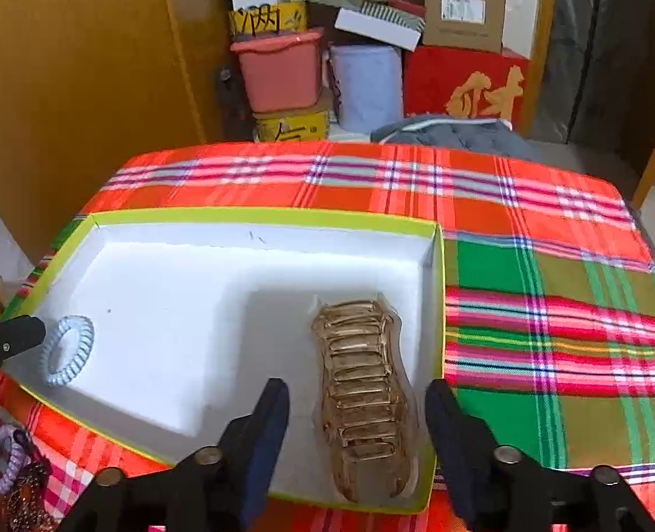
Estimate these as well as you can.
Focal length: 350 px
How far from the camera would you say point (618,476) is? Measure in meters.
0.050 meters

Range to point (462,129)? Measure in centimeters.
77.8 centimeters

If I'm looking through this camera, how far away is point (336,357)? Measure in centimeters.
12.4 centimeters

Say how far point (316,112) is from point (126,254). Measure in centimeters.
74.3 centimeters

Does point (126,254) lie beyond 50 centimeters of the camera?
no

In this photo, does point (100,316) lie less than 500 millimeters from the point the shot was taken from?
yes

